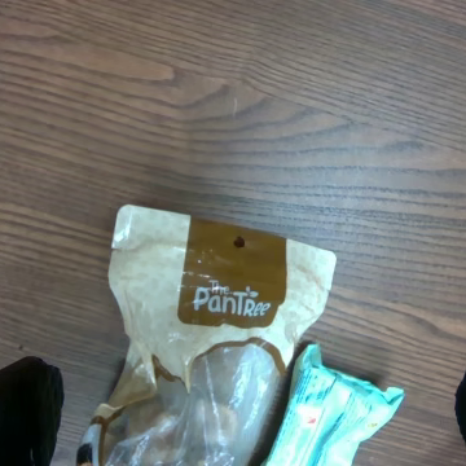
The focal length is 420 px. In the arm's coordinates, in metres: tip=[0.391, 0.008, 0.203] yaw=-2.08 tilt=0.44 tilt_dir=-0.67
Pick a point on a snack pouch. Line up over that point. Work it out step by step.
Snack pouch: pixel (220, 285)
Spot straight below the gripper: (234, 285)
Error right in the picture ≈ -0.008 m
Error up in the picture ≈ 0.000 m
Picture right, in the arm's axes = (cos(yaw), sin(yaw)) = (cos(-2.08), sin(-2.08)) = (-0.487, -0.873)
Picture up, in the arm's axes = (-sin(yaw), cos(yaw)) = (0.873, -0.487)
Move = error right × picture right + error up × picture up = -0.008 × (-0.487, -0.873) + 0.000 × (0.873, -0.487) = (0.004, 0.007) m
New position = tip + move = (0.391, 0.008) + (0.004, 0.007) = (0.395, 0.015) m
Length of the move = √(0.004² + 0.007²) = 0.008 m
Already lined up (within 0.02 m)? 0.008 < 0.02, so yes
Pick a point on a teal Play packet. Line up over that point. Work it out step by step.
Teal Play packet: pixel (338, 409)
Spot straight below the gripper: (234, 285)
Error right in the picture ≈ 0.071 m
Error up in the picture ≈ -0.085 m
Picture right, in the arm's axes = (cos(yaw), sin(yaw)) = (cos(-2.08), sin(-2.08)) = (-0.487, -0.873)
Picture up, in the arm's axes = (-sin(yaw), cos(yaw)) = (0.873, -0.487)
Move = error right × picture right + error up × picture up = 0.071 × (-0.487, -0.873) + (-0.085) × (0.873, -0.487) = (-0.109, -0.021) m
New position = tip + move = (0.391, 0.008) + (-0.109, -0.021) = (0.282, -0.013) m
Length of the move = √((-0.109)² + (-0.021)²) = 0.111 m
Already lined up (within 0.02 m)? 0.111 ≥ 0.02, so no
